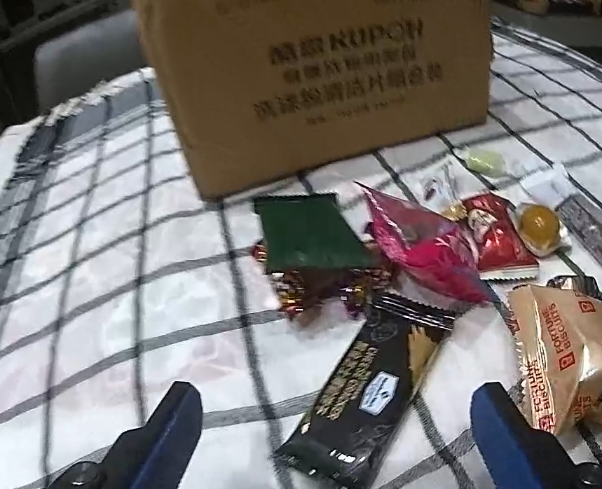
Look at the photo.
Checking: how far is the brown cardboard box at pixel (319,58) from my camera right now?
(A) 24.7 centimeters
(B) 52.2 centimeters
A

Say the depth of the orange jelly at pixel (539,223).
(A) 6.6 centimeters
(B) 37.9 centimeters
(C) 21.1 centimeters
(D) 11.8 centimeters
C

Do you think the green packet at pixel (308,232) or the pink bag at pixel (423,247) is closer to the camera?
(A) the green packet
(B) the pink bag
B

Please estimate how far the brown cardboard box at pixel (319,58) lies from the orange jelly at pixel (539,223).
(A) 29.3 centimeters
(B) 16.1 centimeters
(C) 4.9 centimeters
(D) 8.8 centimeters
B

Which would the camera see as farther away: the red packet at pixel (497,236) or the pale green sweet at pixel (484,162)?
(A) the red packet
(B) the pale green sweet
B

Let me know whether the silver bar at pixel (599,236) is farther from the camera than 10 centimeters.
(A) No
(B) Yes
B

